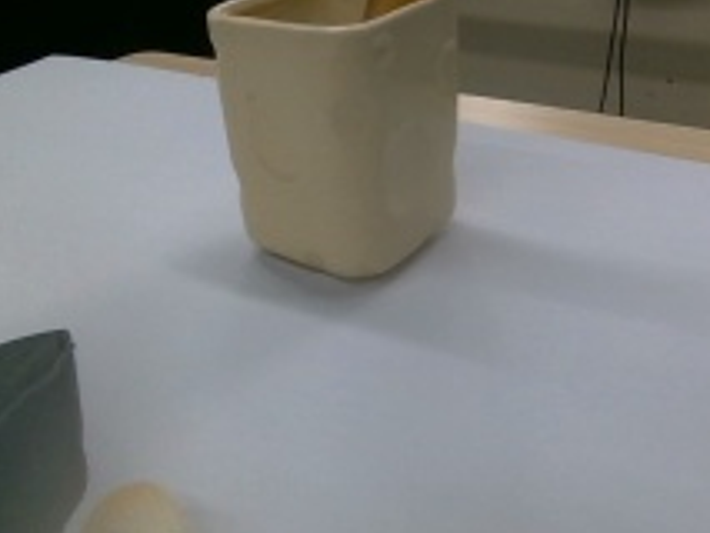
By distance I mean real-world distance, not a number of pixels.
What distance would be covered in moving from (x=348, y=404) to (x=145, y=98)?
1.255ft

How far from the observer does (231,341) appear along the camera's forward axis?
285 millimetres

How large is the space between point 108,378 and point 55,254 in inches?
4.37

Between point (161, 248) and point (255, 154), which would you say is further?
point (161, 248)

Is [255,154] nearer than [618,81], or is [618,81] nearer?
[255,154]

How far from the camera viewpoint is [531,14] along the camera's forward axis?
1.502 m

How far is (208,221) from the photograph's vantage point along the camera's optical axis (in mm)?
375

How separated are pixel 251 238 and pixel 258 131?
5.8 cm

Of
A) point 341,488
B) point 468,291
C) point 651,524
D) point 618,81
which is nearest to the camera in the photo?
point 651,524

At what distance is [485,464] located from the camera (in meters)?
0.221

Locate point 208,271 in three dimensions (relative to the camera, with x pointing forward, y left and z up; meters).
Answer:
(0.333, 0.067, -0.003)

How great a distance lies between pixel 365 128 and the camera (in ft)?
0.892

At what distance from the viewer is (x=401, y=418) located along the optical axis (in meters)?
0.241

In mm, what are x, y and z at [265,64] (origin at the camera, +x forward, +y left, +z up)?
(276, 34, 75)

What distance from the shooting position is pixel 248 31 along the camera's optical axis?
0.896ft

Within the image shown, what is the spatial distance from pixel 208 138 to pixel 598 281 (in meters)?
0.275

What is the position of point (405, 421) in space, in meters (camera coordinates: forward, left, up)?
(0.240, -0.017, -0.052)

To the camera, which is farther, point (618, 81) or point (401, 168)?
point (618, 81)

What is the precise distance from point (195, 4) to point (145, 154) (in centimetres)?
93.0

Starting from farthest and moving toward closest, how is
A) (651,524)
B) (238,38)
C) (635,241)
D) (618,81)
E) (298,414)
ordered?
(618,81) > (635,241) > (238,38) > (298,414) > (651,524)

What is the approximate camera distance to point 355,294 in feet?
1.006

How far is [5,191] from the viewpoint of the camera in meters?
0.430

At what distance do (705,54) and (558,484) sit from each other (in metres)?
1.383
